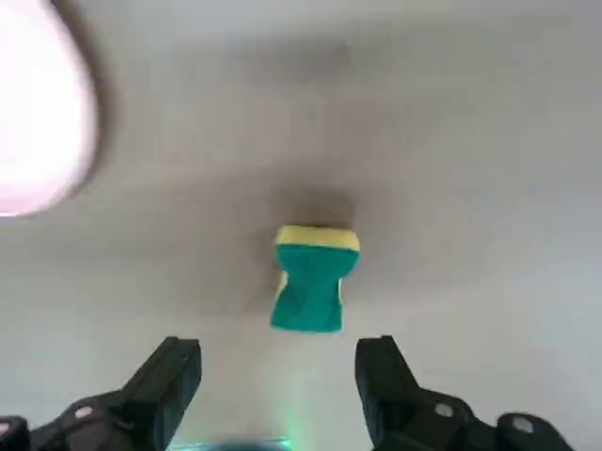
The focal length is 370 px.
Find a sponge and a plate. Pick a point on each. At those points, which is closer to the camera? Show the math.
Sponge: at (314, 278), depth ≈ 29.3 cm
Plate: at (38, 113), depth ≈ 25.2 cm
Compare the depths: 25.2 < 29.3
Closer: plate
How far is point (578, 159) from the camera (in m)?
0.286
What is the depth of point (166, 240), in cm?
32.0
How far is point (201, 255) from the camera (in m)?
0.330
